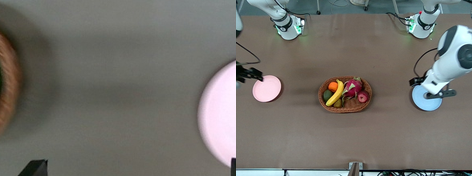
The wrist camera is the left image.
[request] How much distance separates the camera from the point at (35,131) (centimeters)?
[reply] 57.1 centimetres
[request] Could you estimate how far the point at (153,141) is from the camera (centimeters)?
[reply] 53.1 centimetres
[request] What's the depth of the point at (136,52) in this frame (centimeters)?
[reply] 49.7 centimetres
